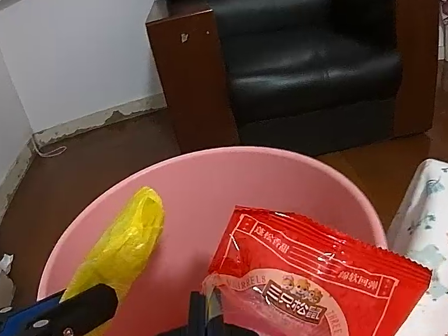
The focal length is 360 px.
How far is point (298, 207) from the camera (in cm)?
27.7
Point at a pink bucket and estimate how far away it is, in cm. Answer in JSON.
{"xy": [266, 176], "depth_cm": 28.8}
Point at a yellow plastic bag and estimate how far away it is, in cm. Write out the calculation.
Pixel: (120, 253)
Opposite edges: (99, 238), (143, 269)
Span in the image = sqrt((143 - 99)^2 + (269 - 238)^2) = 54 px
Physical span: about 2.9 cm
Distance from the camera = focal length * physical span / span in the image = 360 * 2.9 / 54 = 19.3 cm
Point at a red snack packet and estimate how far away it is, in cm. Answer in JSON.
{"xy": [313, 288], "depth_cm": 14.0}
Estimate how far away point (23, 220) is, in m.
1.25
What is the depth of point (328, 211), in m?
0.24
